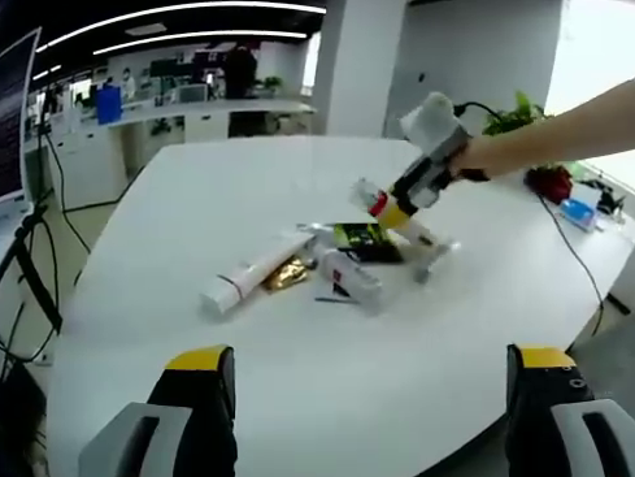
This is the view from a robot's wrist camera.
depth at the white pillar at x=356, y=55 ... 235.9 centimetres
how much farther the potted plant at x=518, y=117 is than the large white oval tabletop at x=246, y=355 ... 52.6 centimetres
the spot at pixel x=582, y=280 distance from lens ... 35.6 centimetres
